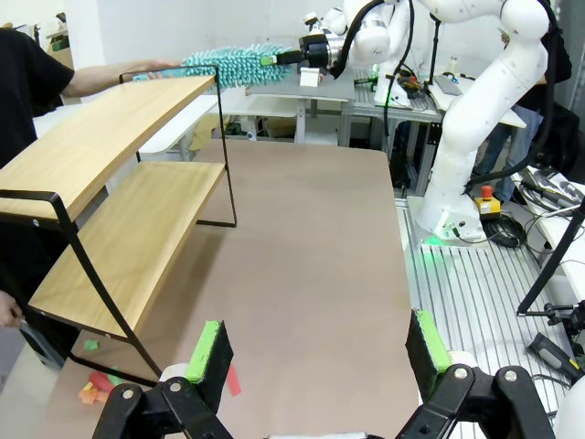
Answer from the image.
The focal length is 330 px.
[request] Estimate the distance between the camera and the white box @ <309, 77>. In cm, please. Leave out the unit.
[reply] 187
